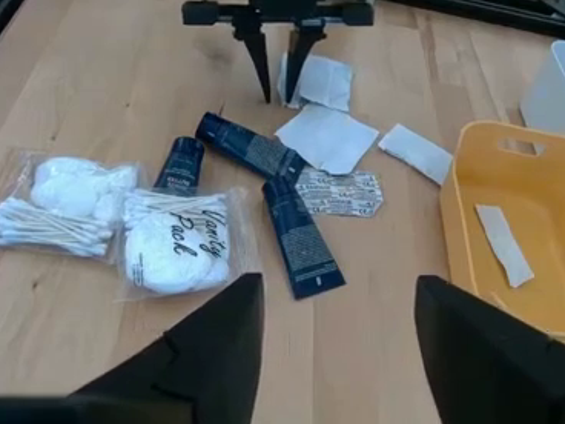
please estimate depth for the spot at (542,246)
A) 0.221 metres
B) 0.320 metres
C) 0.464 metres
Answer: C) 0.464 metres
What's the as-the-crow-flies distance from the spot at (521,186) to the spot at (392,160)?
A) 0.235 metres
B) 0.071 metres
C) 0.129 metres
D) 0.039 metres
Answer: C) 0.129 metres
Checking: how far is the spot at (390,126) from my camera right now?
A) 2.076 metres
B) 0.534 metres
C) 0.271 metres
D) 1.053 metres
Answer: B) 0.534 metres
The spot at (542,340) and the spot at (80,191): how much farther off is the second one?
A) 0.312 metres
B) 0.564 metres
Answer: A) 0.312 metres
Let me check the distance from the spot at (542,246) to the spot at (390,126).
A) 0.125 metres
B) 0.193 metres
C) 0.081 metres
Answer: B) 0.193 metres
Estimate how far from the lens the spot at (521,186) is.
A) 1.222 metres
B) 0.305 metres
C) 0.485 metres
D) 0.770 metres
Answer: C) 0.485 metres
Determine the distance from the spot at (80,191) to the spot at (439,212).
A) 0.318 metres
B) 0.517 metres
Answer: A) 0.318 metres
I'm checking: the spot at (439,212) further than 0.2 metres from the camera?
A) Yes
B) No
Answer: A) Yes
